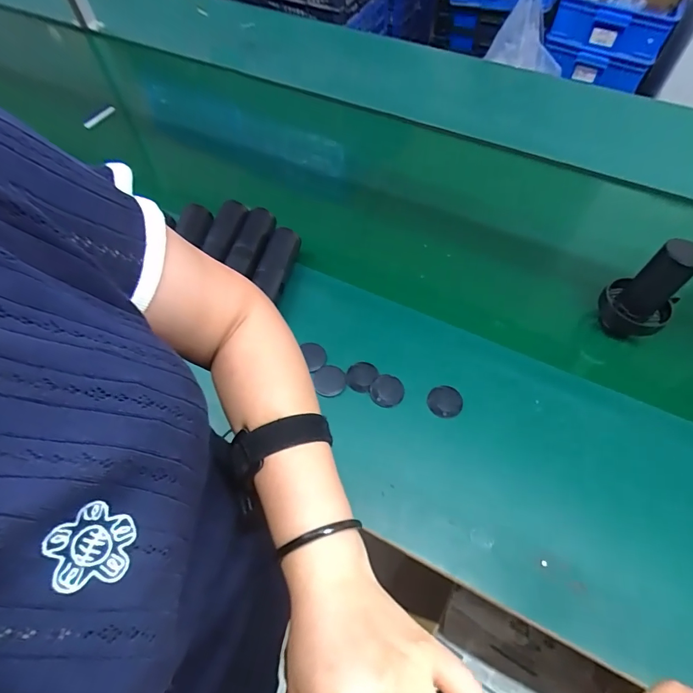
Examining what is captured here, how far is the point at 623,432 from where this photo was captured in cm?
59.4

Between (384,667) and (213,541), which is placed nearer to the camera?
(384,667)

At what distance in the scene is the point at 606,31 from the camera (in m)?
1.60

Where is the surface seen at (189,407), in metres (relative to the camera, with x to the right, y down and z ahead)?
(-0.086, 0.033, 0.230)

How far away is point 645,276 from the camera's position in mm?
626

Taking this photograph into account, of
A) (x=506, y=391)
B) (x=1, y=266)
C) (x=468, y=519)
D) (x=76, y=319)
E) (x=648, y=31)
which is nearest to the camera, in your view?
(x=1, y=266)

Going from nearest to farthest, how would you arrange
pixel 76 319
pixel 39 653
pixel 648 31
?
1. pixel 39 653
2. pixel 76 319
3. pixel 648 31

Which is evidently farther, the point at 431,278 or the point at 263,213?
the point at 431,278

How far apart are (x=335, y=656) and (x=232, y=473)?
0.457 ft

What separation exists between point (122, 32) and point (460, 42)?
132.8 cm

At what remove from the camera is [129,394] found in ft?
0.66

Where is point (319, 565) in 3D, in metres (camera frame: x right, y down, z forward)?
(-0.017, 0.133, 0.256)

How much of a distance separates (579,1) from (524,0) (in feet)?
1.65

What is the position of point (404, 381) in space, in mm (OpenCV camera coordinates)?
(89, 53, 643)

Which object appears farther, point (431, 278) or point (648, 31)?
point (648, 31)

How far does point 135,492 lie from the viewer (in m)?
0.20

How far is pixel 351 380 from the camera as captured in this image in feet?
2.14

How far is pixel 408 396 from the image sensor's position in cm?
63.6

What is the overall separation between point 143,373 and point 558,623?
0.54 metres

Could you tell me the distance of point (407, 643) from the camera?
227 mm

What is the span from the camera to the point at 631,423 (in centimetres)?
59.7

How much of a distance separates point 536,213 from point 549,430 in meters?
0.71

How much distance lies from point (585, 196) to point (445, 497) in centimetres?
83.8
